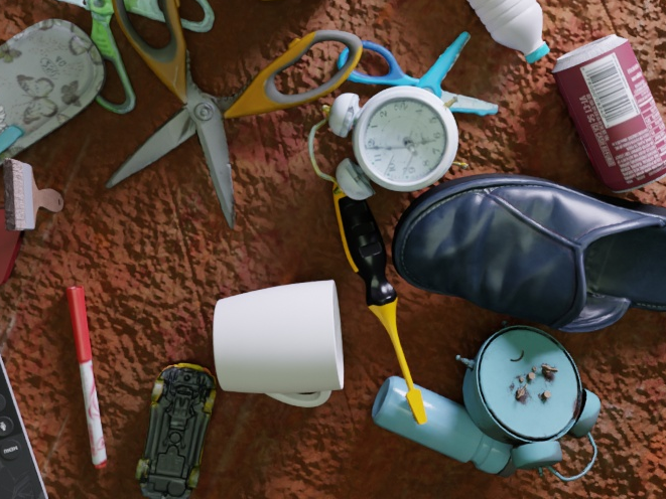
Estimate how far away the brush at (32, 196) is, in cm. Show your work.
Edge pixels: (19, 160), (19, 231)
Real size across the line of sight: about 4.9 cm
Size in the image = 231 - 160 = 71 px
Focal length: about 920 px
Depth = focal length * real size / size in the image = 920 * 4.9 / 71 = 63.5 cm
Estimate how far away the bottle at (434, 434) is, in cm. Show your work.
Edge pixels: (376, 396), (510, 455)
Real size across the line of sight: about 11.5 cm
Size in the image = sqrt((510 - 376)^2 + (455 - 396)^2) = 146 px
Depth = focal length * real size / size in the image = 920 * 11.5 / 146 = 72.5 cm
